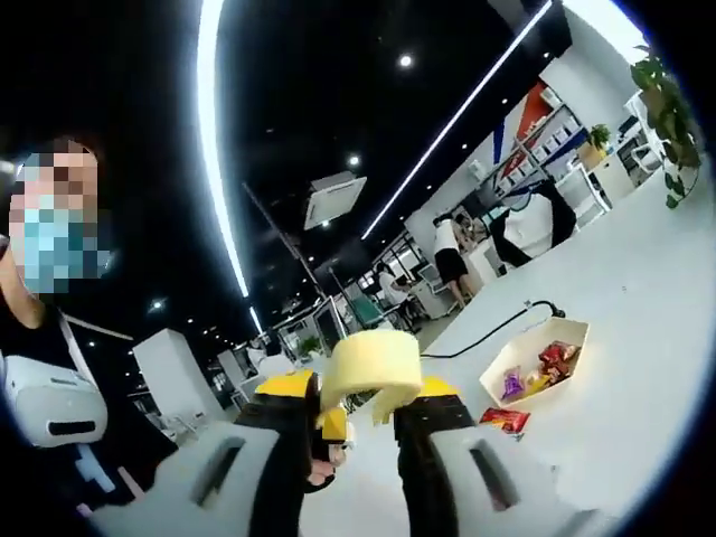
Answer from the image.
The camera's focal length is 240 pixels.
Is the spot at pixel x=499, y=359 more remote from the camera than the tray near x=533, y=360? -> yep
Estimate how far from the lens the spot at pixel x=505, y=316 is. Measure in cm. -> 58.1 centimetres
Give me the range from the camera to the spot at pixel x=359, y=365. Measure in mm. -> 64 millimetres
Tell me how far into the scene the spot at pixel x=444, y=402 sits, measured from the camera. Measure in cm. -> 7.3 centimetres
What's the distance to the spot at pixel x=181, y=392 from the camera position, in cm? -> 319.9 centimetres
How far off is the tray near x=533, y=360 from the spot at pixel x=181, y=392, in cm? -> 524.4 centimetres
